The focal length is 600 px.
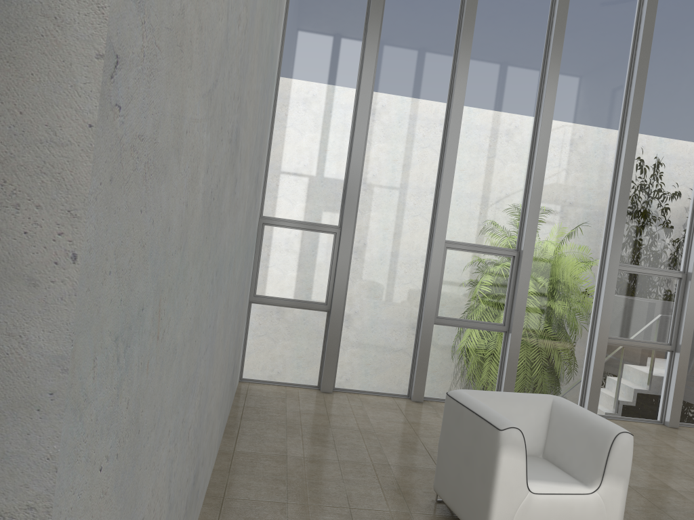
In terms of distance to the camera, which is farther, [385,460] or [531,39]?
[531,39]

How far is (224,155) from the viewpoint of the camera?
221 cm

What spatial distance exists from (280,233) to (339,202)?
66cm

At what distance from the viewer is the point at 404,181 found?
19.5ft

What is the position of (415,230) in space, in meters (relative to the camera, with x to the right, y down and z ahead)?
(0.68, -0.29, 5.99)

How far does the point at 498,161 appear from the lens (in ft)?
19.8

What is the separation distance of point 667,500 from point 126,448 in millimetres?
4232

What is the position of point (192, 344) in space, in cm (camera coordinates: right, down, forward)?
(-51, 28, 196)

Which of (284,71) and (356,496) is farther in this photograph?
(284,71)

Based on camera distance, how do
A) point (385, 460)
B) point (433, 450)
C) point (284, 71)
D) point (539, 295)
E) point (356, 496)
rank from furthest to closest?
point (539, 295) > point (284, 71) > point (433, 450) > point (385, 460) > point (356, 496)

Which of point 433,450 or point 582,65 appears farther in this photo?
point 582,65

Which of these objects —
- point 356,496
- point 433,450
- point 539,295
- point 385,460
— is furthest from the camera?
point 539,295

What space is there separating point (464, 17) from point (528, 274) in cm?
259

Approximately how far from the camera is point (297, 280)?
589cm

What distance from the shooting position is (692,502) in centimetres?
421

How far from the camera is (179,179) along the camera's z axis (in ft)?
4.48

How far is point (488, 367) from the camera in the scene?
6140mm

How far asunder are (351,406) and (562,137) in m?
3.41

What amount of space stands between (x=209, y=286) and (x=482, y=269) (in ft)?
14.0

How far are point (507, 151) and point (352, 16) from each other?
202 cm

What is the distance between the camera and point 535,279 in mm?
6142

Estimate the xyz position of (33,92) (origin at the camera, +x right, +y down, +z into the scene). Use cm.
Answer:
(-39, -21, 75)

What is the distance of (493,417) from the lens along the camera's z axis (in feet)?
10.2
